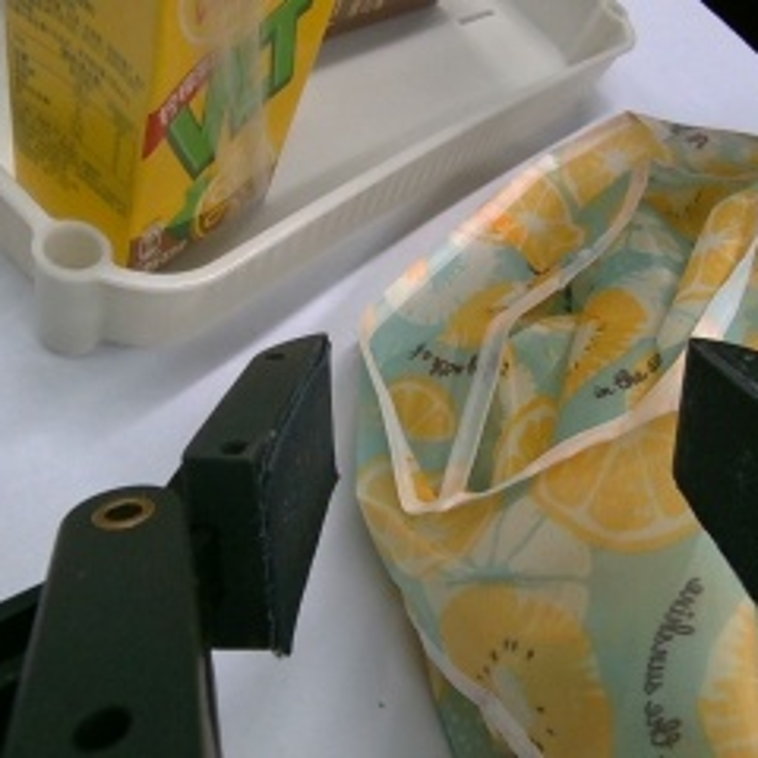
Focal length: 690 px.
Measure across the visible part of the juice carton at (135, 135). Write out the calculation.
Actual span: about 7.0 cm
Endpoints: (14, 135), (285, 135)
Apparent span = 285 - 14 = 271 px
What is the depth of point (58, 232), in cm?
15.5
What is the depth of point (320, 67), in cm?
28.2
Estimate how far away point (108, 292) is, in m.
0.16
